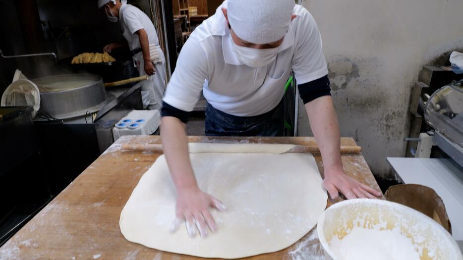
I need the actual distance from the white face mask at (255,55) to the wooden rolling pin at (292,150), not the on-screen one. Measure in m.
0.422 meters
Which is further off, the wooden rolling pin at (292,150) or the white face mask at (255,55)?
The wooden rolling pin
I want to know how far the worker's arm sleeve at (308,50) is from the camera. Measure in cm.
124.9 centimeters
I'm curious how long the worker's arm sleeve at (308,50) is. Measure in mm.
244 millimeters
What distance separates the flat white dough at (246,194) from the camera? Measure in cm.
112.5 centimeters
